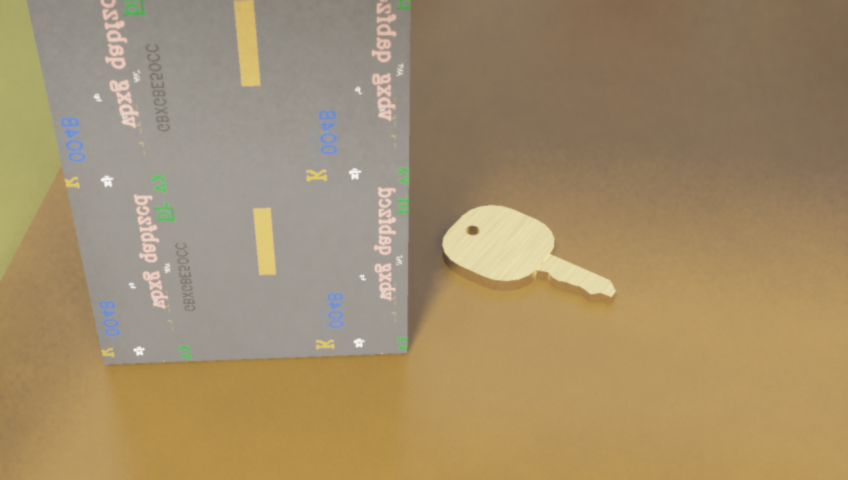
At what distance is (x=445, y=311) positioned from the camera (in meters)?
0.339

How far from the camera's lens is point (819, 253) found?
357 mm

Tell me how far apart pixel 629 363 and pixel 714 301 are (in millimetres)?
33

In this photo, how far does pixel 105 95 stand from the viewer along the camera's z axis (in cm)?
27.0

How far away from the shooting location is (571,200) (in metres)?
0.372

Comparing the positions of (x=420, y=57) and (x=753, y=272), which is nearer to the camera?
(x=753, y=272)

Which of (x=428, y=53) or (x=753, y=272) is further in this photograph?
(x=428, y=53)

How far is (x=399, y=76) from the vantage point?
10.70 inches

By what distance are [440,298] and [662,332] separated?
57 mm

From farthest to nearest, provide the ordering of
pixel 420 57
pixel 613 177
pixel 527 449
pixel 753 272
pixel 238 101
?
1. pixel 420 57
2. pixel 613 177
3. pixel 753 272
4. pixel 527 449
5. pixel 238 101

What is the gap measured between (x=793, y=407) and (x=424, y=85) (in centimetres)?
15.7

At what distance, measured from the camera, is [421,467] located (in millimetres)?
302

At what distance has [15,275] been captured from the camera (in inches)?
13.64

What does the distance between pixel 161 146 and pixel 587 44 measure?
191 mm

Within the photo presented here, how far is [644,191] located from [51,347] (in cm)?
16.6

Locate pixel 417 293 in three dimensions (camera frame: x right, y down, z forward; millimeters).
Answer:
(-2, 14, 344)

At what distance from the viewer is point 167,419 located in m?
0.311

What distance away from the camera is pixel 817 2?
1.482 ft

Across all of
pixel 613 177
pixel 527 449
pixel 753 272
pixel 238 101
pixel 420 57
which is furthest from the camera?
pixel 420 57

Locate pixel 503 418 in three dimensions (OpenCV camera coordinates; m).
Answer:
(0.019, 0.042, 0.313)

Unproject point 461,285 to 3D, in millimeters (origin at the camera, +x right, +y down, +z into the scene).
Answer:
(10, 12, 346)

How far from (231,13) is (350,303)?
3.28 inches
